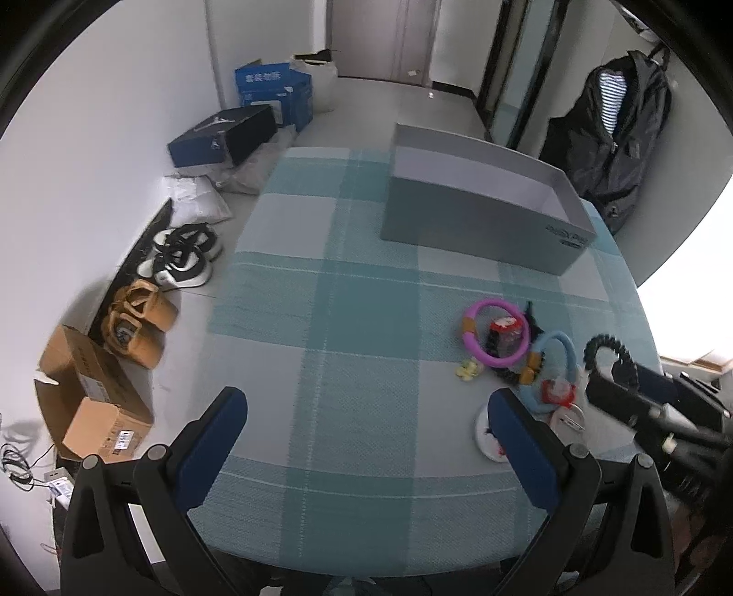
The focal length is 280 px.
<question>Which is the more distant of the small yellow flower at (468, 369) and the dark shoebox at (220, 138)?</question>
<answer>The dark shoebox</answer>
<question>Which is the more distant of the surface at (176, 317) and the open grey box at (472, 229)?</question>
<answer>The surface at (176, 317)</answer>
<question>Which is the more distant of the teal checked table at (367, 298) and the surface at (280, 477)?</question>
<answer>The teal checked table at (367, 298)</answer>
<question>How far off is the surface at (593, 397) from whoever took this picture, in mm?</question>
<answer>116 mm</answer>
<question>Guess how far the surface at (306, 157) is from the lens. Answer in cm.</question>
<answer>27.9 cm</answer>
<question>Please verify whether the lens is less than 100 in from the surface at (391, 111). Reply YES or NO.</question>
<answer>YES</answer>
